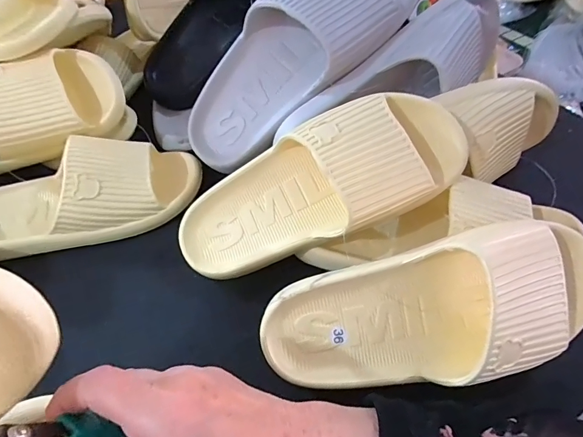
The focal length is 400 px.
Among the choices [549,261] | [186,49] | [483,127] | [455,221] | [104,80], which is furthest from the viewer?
[186,49]

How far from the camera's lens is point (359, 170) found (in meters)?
0.290

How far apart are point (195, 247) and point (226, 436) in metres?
0.193

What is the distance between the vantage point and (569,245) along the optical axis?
29.0 centimetres

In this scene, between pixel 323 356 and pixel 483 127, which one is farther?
pixel 483 127

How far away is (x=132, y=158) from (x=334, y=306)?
25.4cm

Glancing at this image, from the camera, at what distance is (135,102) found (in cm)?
58.6

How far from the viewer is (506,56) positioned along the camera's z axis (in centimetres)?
69.2

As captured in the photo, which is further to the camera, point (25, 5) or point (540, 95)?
point (25, 5)

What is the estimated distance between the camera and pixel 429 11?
0.384m

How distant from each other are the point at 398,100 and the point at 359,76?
0.190 ft

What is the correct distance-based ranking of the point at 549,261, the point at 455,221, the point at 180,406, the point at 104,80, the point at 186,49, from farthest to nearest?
the point at 186,49
the point at 104,80
the point at 455,221
the point at 549,261
the point at 180,406

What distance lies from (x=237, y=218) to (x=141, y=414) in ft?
0.625

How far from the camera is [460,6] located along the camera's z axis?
1.230 feet

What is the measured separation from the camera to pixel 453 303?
28.5cm

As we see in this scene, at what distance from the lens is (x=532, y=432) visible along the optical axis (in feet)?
0.708

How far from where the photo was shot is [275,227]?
0.343 m

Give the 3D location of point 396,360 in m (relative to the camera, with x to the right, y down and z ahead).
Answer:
(0.075, 0.101, 0.280)

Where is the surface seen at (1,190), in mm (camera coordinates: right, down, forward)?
(-299, -29, 423)

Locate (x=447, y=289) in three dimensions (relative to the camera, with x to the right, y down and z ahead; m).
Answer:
(0.114, 0.052, 0.285)

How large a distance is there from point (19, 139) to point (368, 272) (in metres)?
0.354

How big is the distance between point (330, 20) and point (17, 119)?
0.306 metres

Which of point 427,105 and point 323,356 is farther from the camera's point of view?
point 427,105
